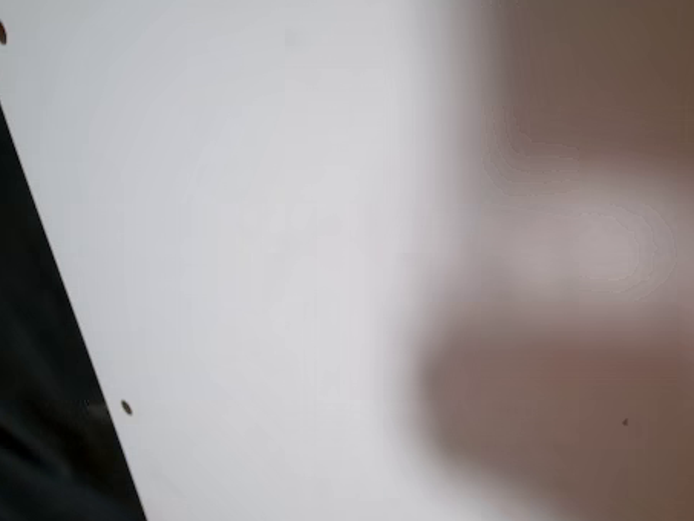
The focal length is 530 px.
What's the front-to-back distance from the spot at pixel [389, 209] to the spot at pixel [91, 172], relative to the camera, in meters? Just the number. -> 0.065
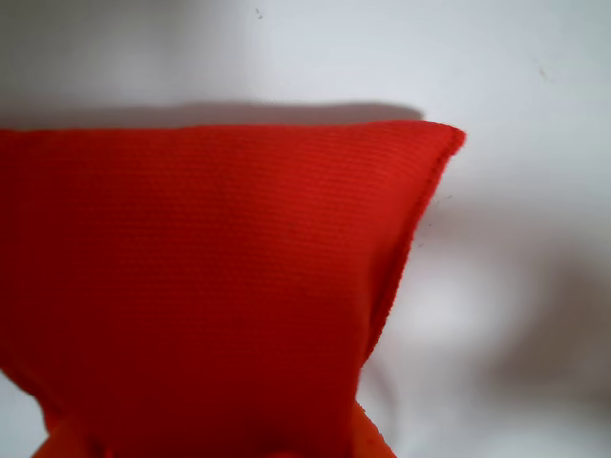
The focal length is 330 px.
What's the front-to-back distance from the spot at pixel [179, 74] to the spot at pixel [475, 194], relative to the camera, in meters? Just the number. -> 0.027
